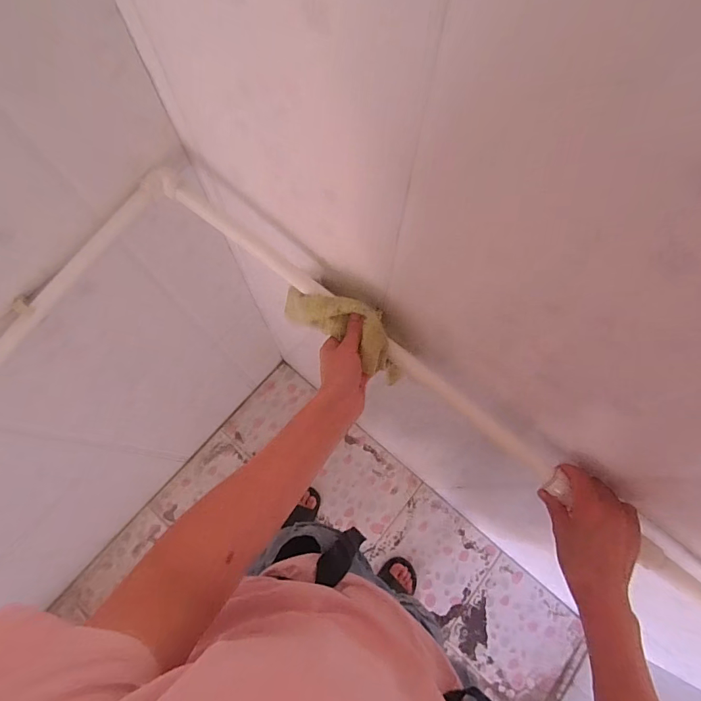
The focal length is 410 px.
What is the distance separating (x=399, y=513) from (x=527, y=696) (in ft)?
1.801

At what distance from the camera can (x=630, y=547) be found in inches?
14.72

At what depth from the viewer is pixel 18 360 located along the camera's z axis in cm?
52.0

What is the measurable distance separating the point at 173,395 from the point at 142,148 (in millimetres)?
584

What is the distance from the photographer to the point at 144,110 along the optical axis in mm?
471

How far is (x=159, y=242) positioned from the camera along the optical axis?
60.5cm

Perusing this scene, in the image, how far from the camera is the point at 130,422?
87.2 centimetres

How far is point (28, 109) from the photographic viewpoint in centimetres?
39.3

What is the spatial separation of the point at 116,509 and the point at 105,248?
26.64 inches

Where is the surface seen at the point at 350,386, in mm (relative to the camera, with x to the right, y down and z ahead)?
(0, 37, 420)

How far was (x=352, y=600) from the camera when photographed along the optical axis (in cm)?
40.2

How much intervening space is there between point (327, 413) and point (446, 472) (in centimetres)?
95.9

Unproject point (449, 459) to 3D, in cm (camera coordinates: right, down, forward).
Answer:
(30.2, 33.2, 125.7)

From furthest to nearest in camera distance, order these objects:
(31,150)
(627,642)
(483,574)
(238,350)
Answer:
(483,574)
(238,350)
(31,150)
(627,642)

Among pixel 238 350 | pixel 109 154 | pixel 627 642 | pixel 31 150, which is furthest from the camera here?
pixel 238 350

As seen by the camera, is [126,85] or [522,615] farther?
[522,615]

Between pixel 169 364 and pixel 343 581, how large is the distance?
2.036 feet

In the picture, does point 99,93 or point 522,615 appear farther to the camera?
point 522,615

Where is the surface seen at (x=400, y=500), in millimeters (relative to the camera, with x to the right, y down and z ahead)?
(150, 451, 1243)

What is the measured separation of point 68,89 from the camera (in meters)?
0.412

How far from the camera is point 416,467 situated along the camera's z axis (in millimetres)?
1259

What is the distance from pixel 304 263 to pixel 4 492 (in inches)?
24.82

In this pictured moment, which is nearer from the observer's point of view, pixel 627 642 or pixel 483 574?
pixel 627 642
